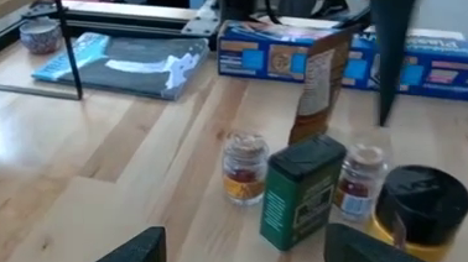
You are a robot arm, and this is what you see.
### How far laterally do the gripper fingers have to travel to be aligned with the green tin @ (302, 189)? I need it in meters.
0.059 meters to the right.

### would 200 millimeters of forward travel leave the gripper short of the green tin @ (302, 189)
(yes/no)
No.

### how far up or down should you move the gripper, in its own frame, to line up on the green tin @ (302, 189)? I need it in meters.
0.053 meters down.

